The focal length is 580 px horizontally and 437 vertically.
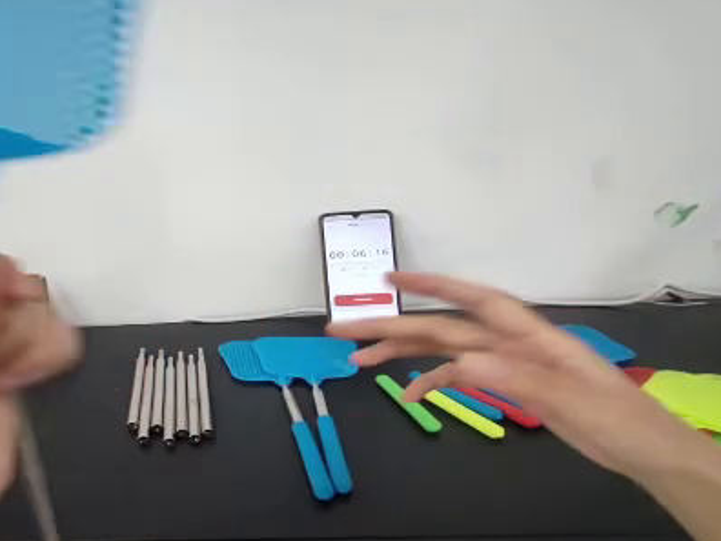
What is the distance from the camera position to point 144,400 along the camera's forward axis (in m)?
0.469

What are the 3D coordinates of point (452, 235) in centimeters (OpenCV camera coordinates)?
(9.6, -4.8, 69.3)

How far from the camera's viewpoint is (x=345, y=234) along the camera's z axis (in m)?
0.637

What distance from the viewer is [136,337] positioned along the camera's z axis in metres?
0.612

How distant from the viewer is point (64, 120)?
0.472 feet

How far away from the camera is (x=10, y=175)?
0.601 meters

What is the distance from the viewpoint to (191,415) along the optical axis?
44.5 cm

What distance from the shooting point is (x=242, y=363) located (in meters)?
0.536

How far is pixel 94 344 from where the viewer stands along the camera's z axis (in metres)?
0.593

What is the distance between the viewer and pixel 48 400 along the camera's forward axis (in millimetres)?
470
